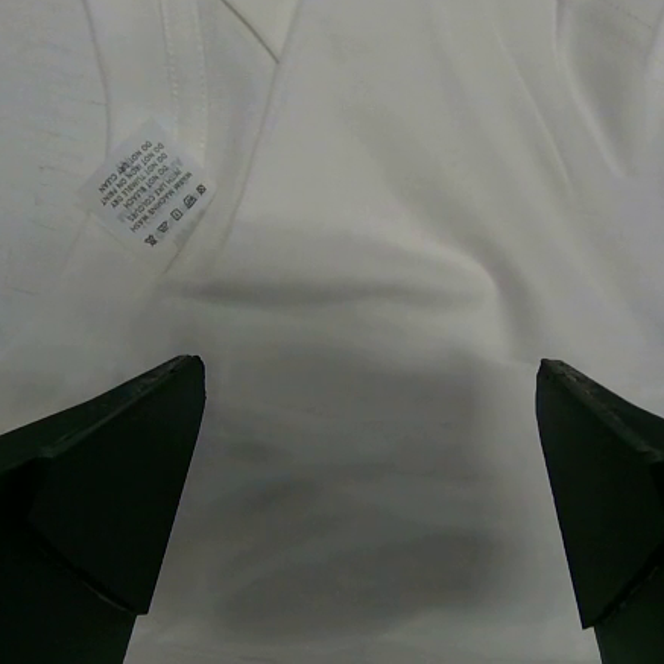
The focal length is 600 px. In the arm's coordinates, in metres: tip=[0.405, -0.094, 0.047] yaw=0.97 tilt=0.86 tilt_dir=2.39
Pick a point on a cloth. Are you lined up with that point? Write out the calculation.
Cloth: pixel (415, 210)
Spot straight below the gripper: (354, 358)
Error right in the picture ≈ 0.018 m
Error up in the picture ≈ 0.044 m
Picture right, in the arm's axes = (cos(yaw), sin(yaw)) = (cos(0.97), sin(0.97)) = (0.565, 0.825)
Picture up, in the arm's axes = (-sin(yaw), cos(yaw)) = (-0.825, 0.565)
Move = error right × picture right + error up × picture up = 0.018 × (0.565, 0.825) + 0.044 × (-0.825, 0.565) = (-0.026, 0.040) m
Goal = tip + move = (0.405, -0.094) + (-0.026, 0.040) = (0.379, -0.054) m
Length of the move = √((-0.026)² + 0.040²) = 0.048 m
Lined up (within 0.02 m)? 0.048 ≥ 0.02, so no
